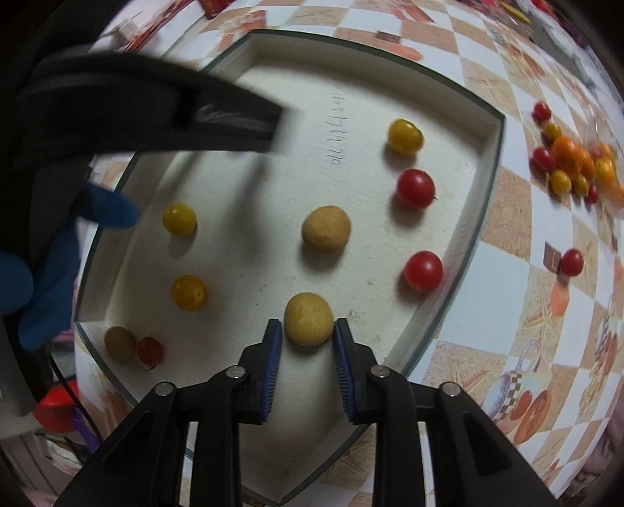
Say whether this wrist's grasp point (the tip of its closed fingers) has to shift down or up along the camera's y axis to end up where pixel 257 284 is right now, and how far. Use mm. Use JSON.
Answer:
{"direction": "up", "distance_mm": 26}

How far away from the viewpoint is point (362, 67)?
127 millimetres

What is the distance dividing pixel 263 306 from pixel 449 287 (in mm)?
100

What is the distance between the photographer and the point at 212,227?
143 mm

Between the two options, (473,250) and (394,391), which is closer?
(394,391)

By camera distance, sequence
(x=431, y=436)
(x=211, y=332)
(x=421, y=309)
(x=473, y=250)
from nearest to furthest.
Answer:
(x=431, y=436) → (x=473, y=250) → (x=421, y=309) → (x=211, y=332)

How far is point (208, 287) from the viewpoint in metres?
0.141

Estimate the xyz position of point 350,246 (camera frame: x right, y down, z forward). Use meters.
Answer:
(0.024, -0.011, 0.131)

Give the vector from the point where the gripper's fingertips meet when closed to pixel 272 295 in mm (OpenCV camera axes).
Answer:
(-21, -20, 6)

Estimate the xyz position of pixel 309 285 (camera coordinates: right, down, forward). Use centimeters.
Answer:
(0.2, 1.1, 13.2)

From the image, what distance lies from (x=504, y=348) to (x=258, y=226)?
0.182 meters

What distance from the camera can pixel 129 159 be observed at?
16.3 centimetres

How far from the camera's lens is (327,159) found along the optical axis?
5.35 inches

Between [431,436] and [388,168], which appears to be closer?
[431,436]

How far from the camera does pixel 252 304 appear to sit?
0.136 meters

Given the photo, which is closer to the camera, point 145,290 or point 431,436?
point 431,436

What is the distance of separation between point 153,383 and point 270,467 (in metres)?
0.110

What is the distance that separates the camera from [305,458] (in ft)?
0.415

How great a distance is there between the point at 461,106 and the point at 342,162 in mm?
98

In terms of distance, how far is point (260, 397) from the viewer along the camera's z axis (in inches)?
2.67

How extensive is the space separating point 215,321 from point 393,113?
18.2 centimetres

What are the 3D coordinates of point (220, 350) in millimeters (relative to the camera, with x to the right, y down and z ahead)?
(-54, 52, 138)

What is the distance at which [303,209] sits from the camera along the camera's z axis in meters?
0.136

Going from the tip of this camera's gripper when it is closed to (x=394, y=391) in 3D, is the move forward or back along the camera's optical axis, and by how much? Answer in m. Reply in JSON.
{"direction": "back", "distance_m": 0.064}

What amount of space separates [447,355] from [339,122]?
0.533ft

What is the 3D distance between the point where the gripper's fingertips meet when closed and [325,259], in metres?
0.041

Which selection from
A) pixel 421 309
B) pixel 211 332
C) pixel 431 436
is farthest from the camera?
pixel 211 332
